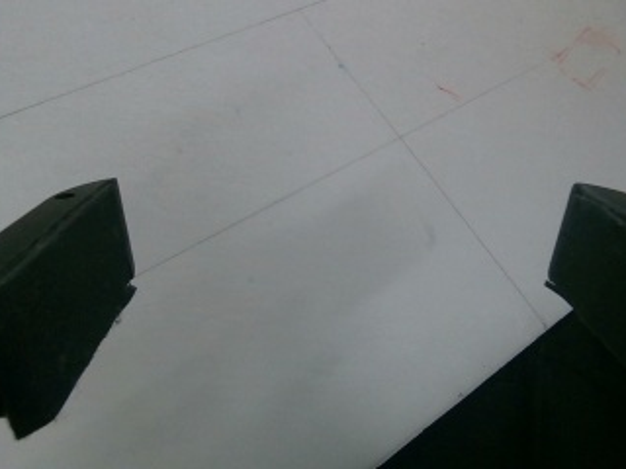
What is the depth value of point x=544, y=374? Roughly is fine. 0.17 m.
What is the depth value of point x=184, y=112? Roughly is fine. 0.20 m.
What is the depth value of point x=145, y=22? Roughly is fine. 0.21 m.
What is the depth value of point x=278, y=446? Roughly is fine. 0.15 m.
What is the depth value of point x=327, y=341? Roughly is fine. 0.17 m.
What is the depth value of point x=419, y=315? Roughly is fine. 0.18 m.
